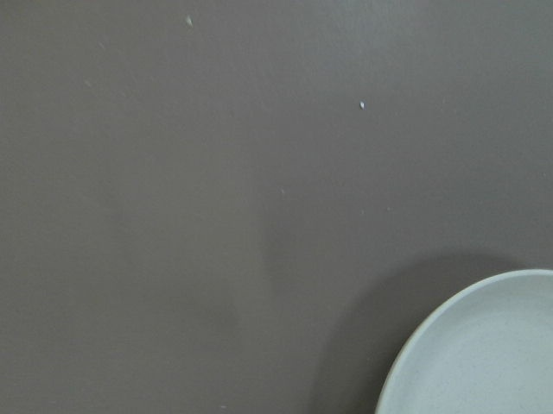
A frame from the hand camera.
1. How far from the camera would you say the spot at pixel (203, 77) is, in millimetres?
It's roughly 230 millimetres from the lens.
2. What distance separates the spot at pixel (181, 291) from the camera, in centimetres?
Approximately 21.2 centimetres.
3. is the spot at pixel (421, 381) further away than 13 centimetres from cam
yes
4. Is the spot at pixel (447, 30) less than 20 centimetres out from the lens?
no
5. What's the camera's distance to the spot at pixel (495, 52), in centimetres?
26.7 centimetres from the camera.
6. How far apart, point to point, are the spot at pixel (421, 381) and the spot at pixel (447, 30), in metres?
Roughly 0.219 metres in a straight line.
